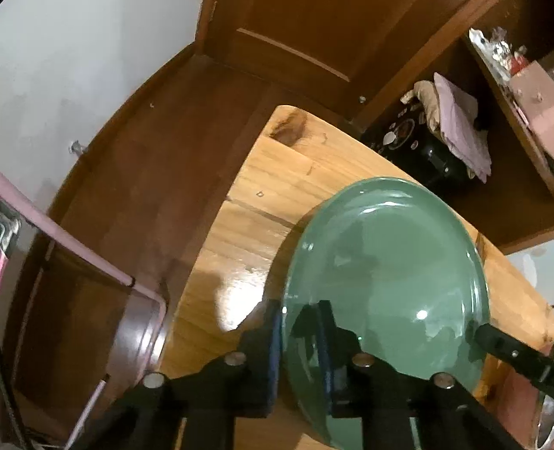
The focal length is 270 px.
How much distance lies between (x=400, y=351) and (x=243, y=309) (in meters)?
0.097

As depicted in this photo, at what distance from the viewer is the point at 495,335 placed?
12.1cm

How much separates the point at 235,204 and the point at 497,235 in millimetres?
794

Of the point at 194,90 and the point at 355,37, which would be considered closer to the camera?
the point at 355,37

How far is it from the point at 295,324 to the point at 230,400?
59mm

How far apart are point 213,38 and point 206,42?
46 mm

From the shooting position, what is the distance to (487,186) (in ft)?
2.194

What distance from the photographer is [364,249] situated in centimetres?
14.4

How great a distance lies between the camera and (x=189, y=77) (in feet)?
3.225

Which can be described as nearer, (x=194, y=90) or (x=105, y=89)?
(x=105, y=89)

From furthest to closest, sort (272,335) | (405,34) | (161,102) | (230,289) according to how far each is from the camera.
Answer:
1. (161,102)
2. (405,34)
3. (230,289)
4. (272,335)

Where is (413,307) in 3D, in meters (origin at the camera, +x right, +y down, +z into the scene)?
(0.085, 0.051, 0.145)

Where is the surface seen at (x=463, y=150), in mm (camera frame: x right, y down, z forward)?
(552, -235, 629)

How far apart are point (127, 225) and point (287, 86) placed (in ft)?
2.970

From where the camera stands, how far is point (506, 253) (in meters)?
0.540

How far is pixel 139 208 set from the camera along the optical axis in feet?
2.487

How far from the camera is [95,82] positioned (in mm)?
561

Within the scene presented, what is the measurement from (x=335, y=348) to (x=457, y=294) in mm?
136

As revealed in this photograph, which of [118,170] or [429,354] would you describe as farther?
[118,170]

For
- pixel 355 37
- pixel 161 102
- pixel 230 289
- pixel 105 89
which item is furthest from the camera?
pixel 161 102

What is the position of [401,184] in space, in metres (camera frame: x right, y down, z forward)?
(0.078, -0.027, 0.153)

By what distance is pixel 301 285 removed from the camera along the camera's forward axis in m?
0.123

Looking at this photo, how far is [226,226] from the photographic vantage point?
0.426ft
